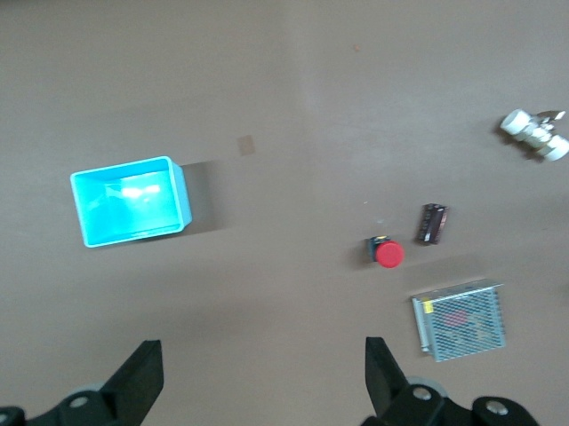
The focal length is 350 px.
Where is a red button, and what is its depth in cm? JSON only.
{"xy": [389, 253], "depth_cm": 48.1}
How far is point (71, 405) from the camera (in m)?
0.10
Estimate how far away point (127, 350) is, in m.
0.57
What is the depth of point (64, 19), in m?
0.54
